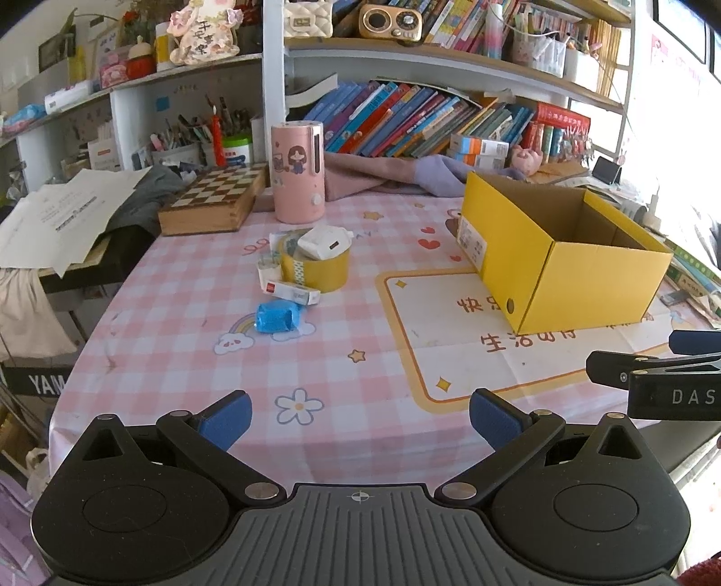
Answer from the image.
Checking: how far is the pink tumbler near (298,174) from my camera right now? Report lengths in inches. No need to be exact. 19
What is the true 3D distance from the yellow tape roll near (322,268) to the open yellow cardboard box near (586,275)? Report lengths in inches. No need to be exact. 11
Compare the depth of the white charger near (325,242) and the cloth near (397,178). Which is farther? cloth
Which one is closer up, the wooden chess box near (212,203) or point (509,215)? point (509,215)
